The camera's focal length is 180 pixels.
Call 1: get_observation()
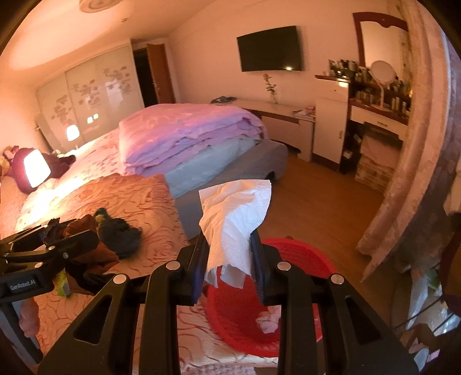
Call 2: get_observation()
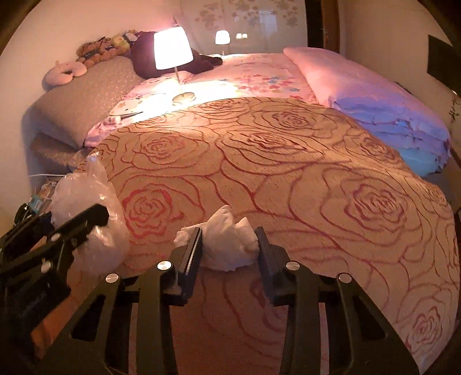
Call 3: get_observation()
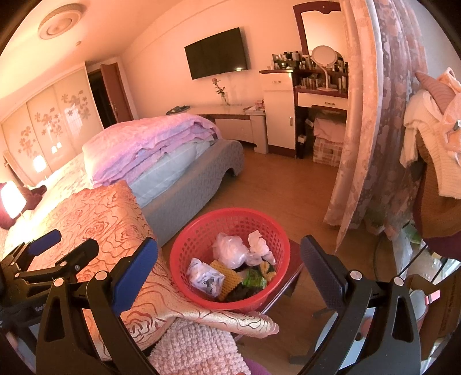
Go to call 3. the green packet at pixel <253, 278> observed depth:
35.0 cm
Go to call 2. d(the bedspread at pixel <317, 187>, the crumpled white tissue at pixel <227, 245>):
10.3 cm
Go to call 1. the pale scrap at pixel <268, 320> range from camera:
29.2 cm
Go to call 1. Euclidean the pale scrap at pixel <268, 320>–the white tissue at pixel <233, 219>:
33.2 cm
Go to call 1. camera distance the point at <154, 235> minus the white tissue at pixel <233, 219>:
18.7 cm
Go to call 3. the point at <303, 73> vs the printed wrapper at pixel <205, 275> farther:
the point at <303, 73>
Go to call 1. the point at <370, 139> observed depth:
103.7 cm
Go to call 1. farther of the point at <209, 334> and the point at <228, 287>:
the point at <228, 287>
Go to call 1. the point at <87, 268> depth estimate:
12.8 cm
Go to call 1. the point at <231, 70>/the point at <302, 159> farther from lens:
the point at <231, 70>
